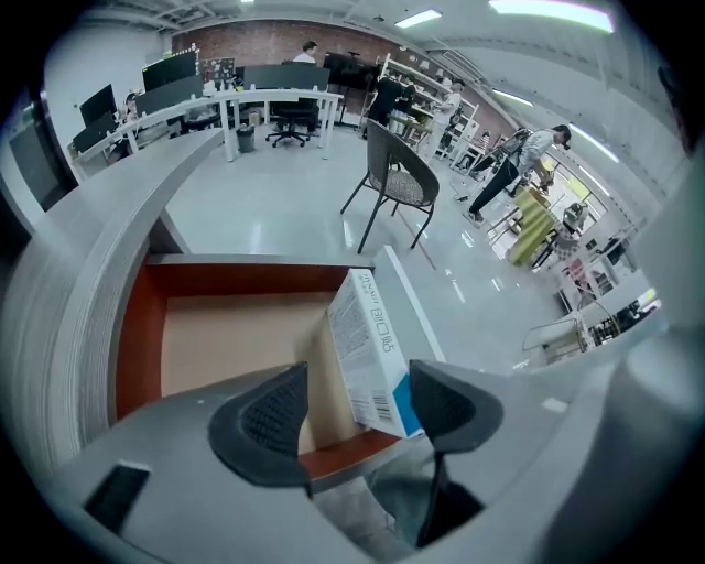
The spot at pixel (305,141) has a depth from the camera of 2.095 m.
The camera's distance to the spot at pixel (310,301) comes out to 0.209 m.
The spot at pixel (213,214) lies at roughly 0.963 m from the camera.
From the lens, the spot at pixel (242,314) is about 0.166 m away.
The spot at pixel (253,334) appears at a camera distance of 0.162 m.
The vector from the spot at pixel (378,221) to the spot at pixel (410,137) has a length of 2.460 m.
